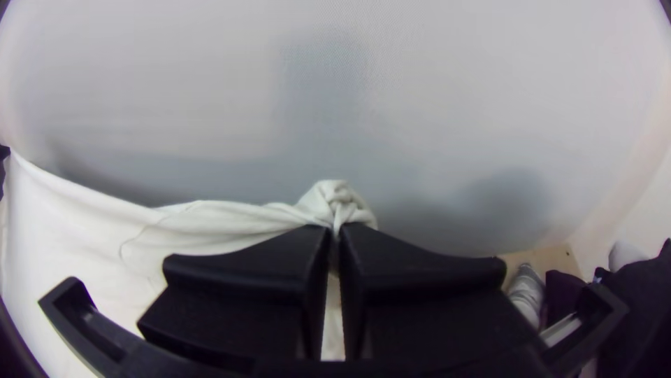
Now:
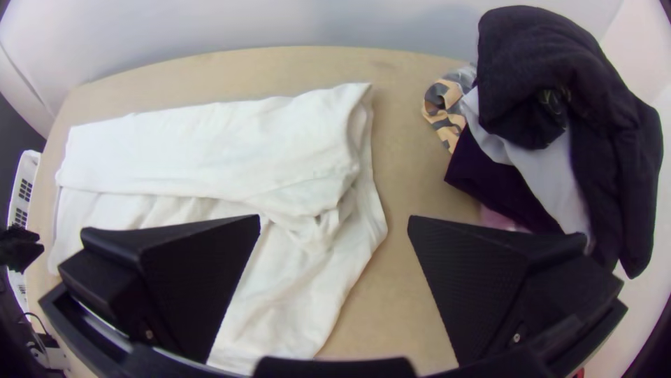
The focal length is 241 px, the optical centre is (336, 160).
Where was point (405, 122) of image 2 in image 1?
out of view
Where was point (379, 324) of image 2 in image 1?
out of view
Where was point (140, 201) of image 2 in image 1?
out of view
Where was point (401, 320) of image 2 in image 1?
out of view
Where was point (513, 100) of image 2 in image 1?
moved
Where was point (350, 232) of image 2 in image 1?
out of view
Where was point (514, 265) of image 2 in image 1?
on the gripper
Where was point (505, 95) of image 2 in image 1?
moved
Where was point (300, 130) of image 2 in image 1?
out of view
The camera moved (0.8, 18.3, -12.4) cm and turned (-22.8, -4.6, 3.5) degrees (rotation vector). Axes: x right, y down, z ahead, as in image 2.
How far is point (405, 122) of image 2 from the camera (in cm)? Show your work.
Match in image 1: out of view, so can't triangulate
Depth ≈ 29.0 cm
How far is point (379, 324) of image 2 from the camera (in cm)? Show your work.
Match in image 1: out of view, so can't triangulate
Depth ≈ 19.0 cm
